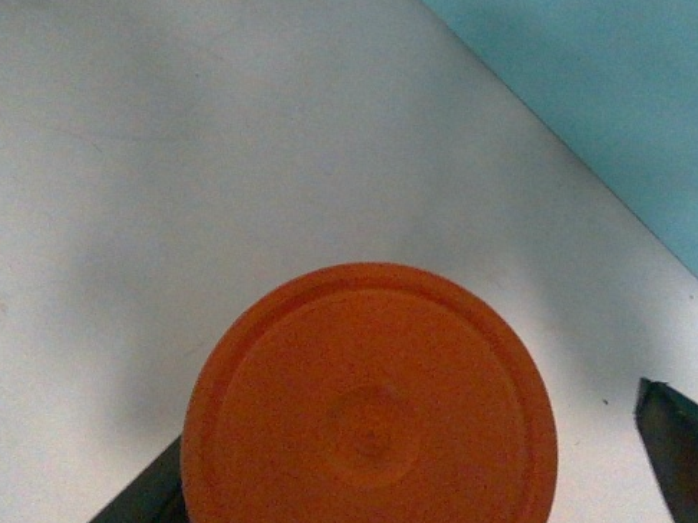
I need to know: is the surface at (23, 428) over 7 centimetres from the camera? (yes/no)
Yes
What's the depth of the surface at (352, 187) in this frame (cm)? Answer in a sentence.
The surface at (352, 187) has a depth from the camera of 17.3 centimetres.
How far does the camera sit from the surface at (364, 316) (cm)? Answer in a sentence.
The distance between the camera and the surface at (364, 316) comes out to 7.7 centimetres.
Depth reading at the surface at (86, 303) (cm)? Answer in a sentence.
From the lens, the surface at (86, 303) is about 15.9 centimetres away.
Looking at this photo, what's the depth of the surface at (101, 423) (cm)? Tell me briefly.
The surface at (101, 423) is at a depth of 14.7 centimetres.
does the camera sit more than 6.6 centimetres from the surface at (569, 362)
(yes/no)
Yes
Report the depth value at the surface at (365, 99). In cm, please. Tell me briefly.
The surface at (365, 99) sits 18.5 centimetres from the camera.
